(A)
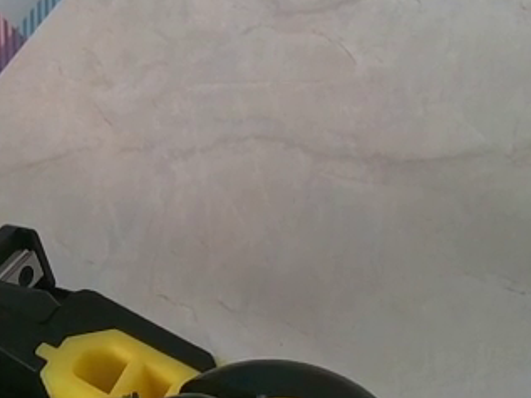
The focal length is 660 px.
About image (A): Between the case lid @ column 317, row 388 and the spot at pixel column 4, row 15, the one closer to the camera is the case lid @ column 317, row 388.
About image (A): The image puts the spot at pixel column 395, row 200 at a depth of 0.362 metres.
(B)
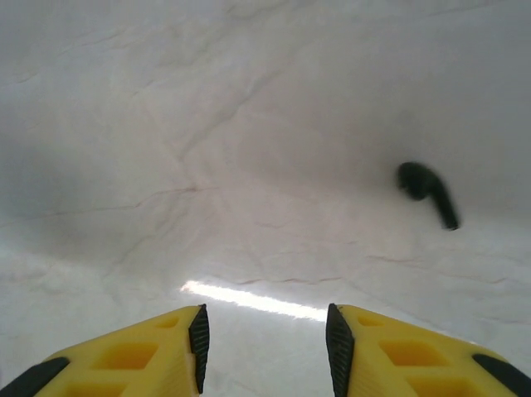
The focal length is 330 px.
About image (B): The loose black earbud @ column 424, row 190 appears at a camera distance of 0.130 metres.
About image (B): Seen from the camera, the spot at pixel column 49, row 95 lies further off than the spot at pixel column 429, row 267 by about 0.051 metres.
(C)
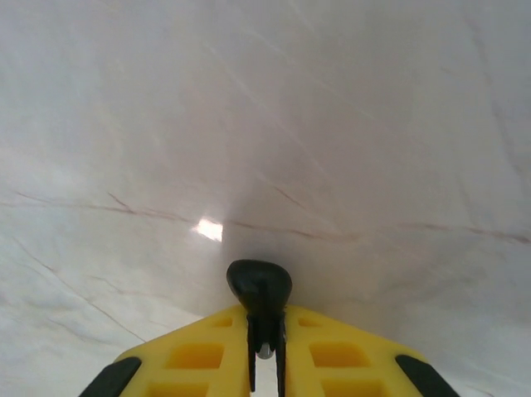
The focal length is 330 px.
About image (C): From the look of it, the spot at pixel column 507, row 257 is 0.073 metres from the camera.
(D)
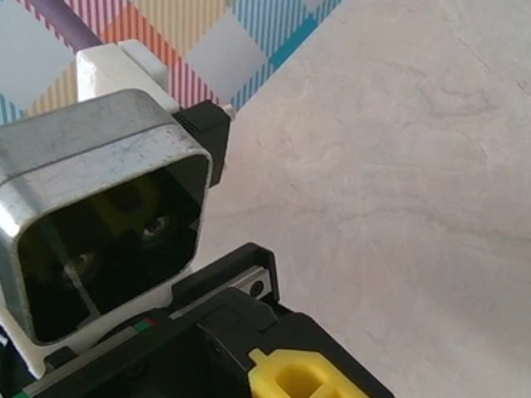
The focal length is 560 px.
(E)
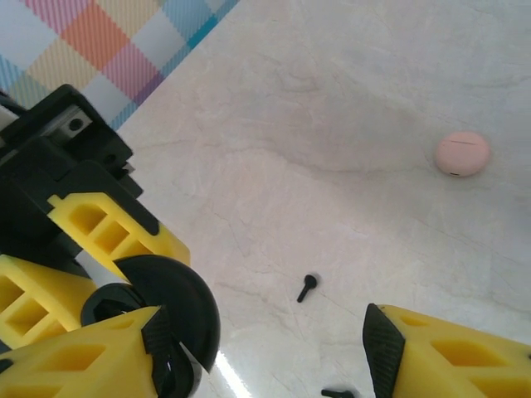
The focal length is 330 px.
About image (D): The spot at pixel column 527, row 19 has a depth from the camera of 0.515 metres.
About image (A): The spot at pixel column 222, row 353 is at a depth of 0.362 metres.
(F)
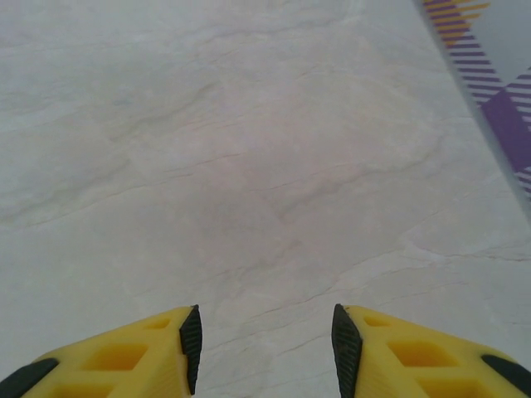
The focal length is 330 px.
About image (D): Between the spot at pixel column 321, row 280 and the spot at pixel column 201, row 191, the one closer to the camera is the spot at pixel column 201, row 191.
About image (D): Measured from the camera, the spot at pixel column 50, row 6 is 0.162 metres away.
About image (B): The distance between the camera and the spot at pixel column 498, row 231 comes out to 0.124 metres.
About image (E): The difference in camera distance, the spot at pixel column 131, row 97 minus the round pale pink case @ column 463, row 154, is 0.371 metres.
